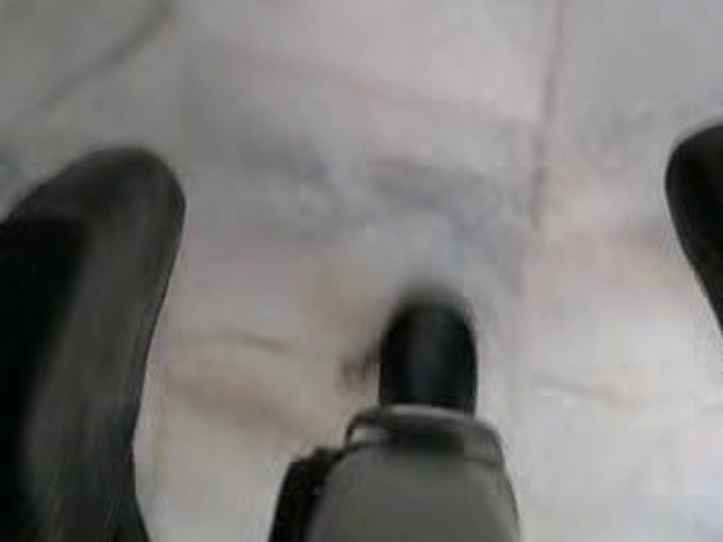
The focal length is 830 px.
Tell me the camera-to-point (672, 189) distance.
Roughly 10.4 cm.
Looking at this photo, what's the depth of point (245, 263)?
Roughly 62.5 cm.
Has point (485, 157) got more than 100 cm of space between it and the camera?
No.
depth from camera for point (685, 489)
Roughly 60.9 cm.
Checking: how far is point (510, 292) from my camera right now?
Roughly 61.0 cm.
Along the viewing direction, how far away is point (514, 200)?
Roughly 60.5 cm.
